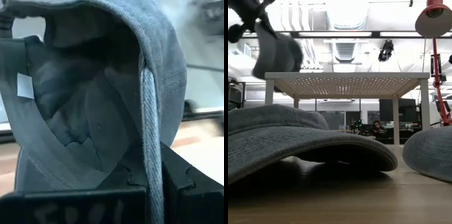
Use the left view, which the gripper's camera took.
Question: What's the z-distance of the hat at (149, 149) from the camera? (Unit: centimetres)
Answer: Approx. 7.2 cm.

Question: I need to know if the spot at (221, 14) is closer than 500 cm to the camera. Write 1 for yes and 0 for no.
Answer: 1

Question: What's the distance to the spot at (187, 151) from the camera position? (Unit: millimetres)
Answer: Approx. 579 mm.

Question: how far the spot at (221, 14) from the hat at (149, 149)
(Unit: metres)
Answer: Approx. 3.794 m.

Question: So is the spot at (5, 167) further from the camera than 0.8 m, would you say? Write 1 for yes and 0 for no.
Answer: 0

